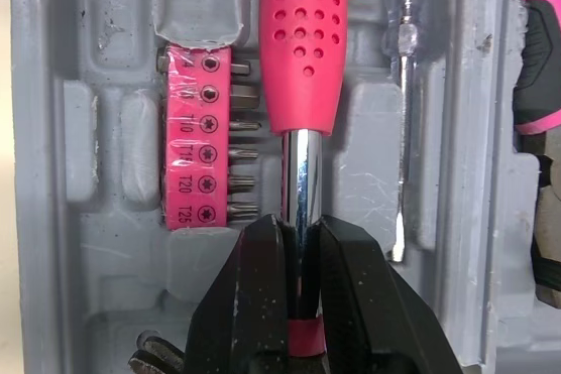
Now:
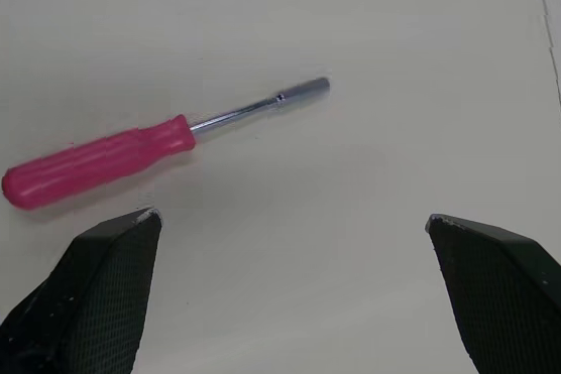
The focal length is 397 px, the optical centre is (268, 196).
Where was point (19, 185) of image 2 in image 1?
out of view
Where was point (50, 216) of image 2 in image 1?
out of view
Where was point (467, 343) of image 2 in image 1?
on the gripper
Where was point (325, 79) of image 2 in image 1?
out of view
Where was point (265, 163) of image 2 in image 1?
out of view
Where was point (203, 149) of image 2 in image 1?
out of view
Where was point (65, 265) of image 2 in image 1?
on the gripper
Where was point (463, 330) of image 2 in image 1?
on the gripper
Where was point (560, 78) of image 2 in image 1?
out of view
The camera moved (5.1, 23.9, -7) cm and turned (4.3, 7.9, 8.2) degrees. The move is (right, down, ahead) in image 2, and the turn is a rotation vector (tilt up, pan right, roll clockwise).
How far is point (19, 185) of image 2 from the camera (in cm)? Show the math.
In image 1: out of view, so can't triangulate
Depth ~ 16.1 cm
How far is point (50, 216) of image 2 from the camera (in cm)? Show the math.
In image 1: out of view, so can't triangulate
Depth ~ 17.9 cm
